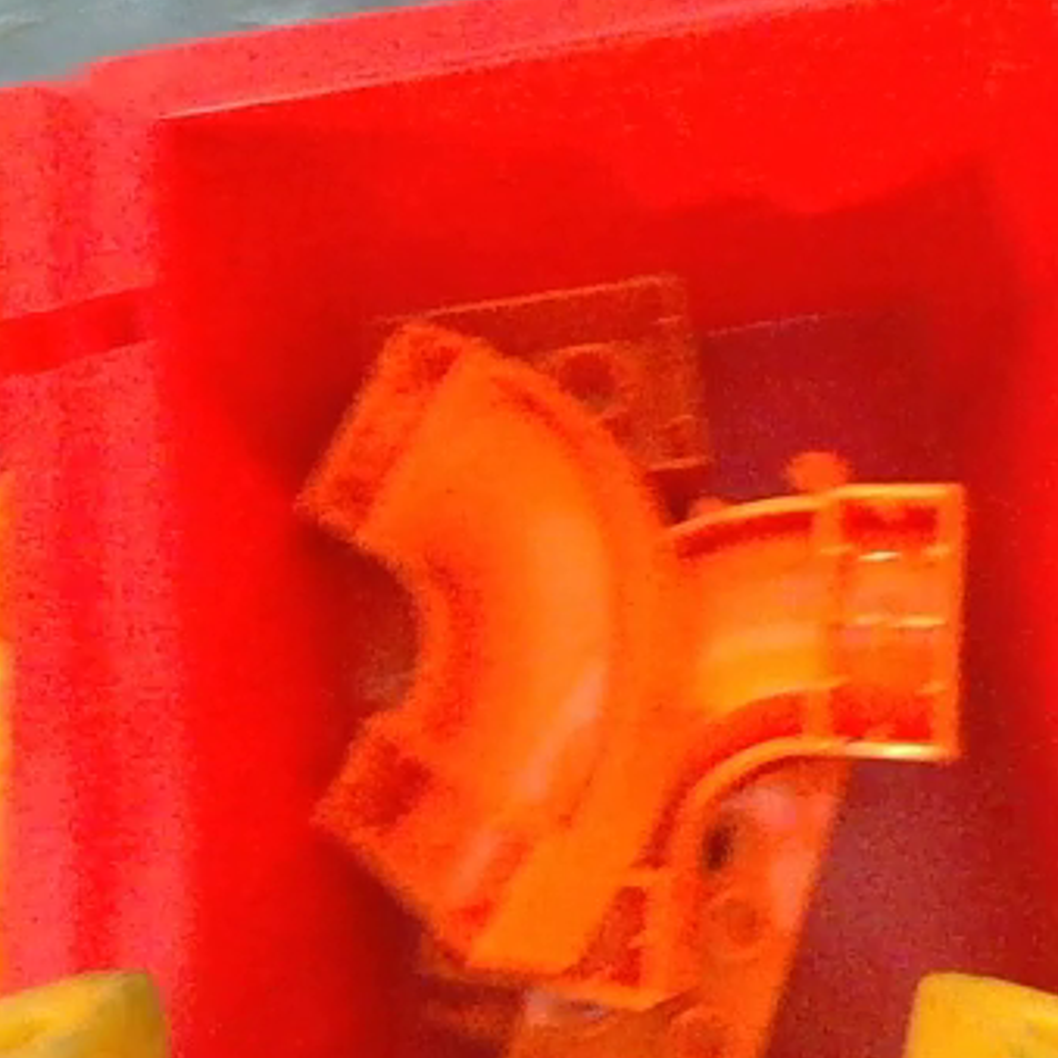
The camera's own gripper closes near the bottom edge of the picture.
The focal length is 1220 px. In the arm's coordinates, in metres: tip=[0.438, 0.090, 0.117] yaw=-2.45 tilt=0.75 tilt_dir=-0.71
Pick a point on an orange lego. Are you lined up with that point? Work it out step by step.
Orange lego: at (504, 791)
Going straight down, the gripper lands at: (612, 996)
Error right in the image ≈ -0.011 m
Error up in the image ≈ 0.024 m
Image right, in the arm's axes = (cos(yaw), sin(yaw)) = (cos(-2.45), sin(-2.45)) = (-0.770, -0.638)
Image up, in the arm's axes = (-sin(yaw), cos(yaw)) = (0.638, -0.770)
Move = error right × image right + error up × image up = -0.011 × (-0.770, -0.638) + 0.024 × (0.638, -0.770) = (0.024, -0.011) m
New position = tip + move = (0.438, 0.090) + (0.024, -0.011) = (0.462, 0.079) m
Distance to move = √(0.024² + (-0.011)²) = 0.026 m
Lined up (within 0.02 m)? 0.026 ≥ 0.02, so no
